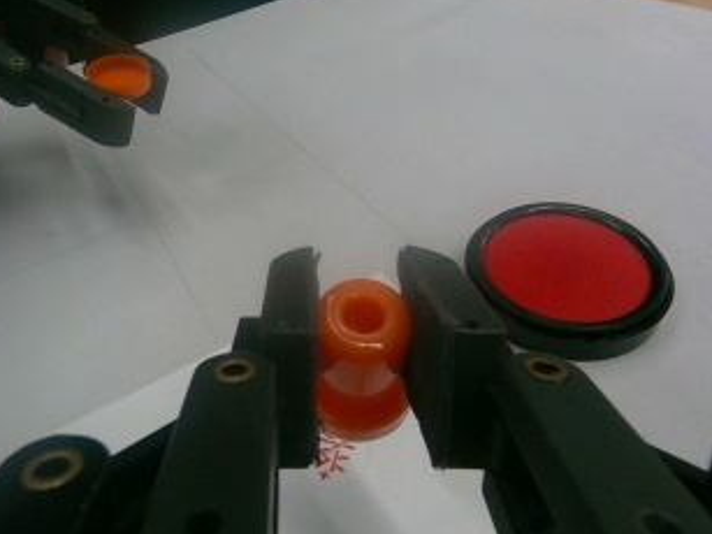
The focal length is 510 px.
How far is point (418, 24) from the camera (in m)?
0.387
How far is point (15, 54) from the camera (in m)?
0.196
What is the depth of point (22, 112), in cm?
36.1
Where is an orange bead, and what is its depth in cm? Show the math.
Pixel: (365, 314)
Opposite edges: (361, 437), (366, 279)
Size in pixels = sqrt((366 - 361)^2 + (437 - 279)^2) = 158 px
True size ≈ 3.0 cm
Depth = focal length * true size / size in pixels = 510 * 3.0 / 158 = 9.7 cm
